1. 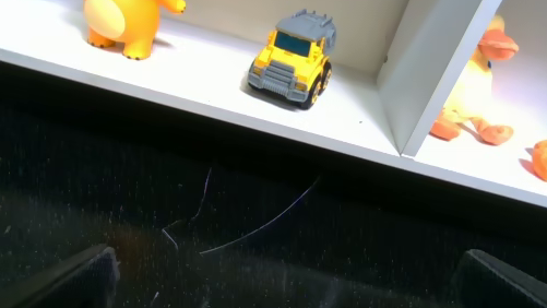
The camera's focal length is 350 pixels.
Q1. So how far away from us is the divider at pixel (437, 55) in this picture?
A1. ~0.287 metres

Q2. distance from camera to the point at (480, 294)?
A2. ~0.088 metres

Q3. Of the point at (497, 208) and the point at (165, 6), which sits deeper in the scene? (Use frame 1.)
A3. the point at (497, 208)

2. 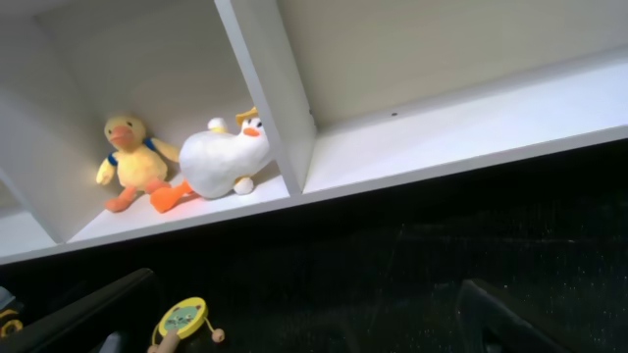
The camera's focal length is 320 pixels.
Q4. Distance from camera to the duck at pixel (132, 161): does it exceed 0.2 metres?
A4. yes

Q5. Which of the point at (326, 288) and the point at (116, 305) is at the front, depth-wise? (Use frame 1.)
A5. the point at (116, 305)

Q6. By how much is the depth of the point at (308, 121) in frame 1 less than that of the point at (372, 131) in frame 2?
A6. 0.117 metres

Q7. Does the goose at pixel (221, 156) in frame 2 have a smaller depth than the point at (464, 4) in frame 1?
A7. no

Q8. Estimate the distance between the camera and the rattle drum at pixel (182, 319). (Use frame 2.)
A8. ~0.325 metres

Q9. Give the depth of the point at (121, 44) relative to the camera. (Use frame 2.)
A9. ~0.448 metres

